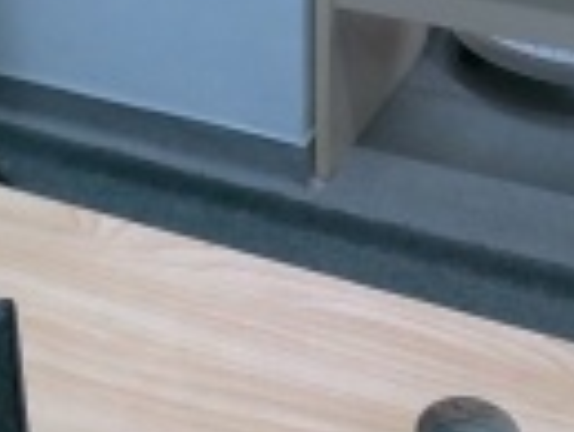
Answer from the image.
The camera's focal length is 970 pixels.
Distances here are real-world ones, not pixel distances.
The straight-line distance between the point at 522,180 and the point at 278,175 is 43 centimeters.
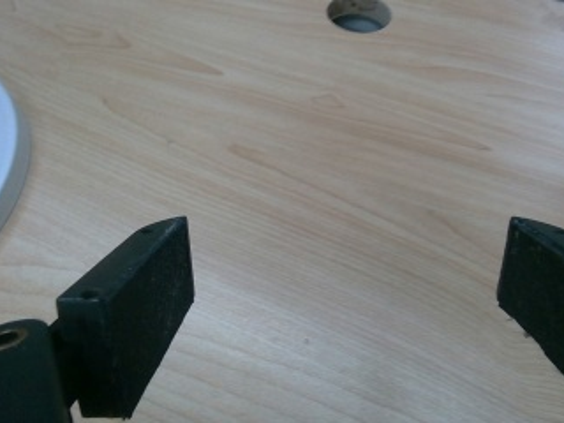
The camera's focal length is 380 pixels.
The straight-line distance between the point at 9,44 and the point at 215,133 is 17 centimeters.
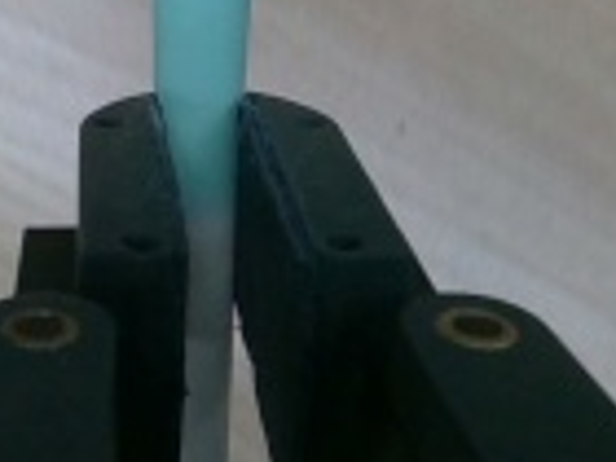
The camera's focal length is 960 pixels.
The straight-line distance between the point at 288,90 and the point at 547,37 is 5 centimeters.
